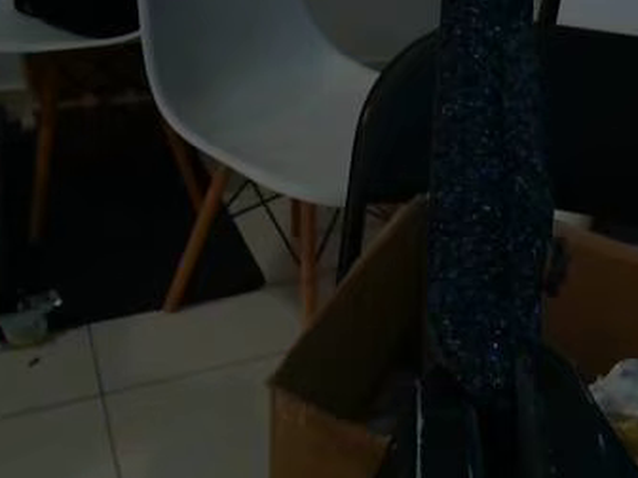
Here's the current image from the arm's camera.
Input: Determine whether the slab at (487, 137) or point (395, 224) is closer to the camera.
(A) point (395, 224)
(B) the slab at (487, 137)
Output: (B)
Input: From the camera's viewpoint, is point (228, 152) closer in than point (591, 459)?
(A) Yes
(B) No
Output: (B)
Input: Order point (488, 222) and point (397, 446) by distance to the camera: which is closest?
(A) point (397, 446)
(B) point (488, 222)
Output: (A)
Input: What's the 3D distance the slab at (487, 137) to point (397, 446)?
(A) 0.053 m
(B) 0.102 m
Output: (A)
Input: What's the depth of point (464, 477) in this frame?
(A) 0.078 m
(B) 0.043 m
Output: (A)
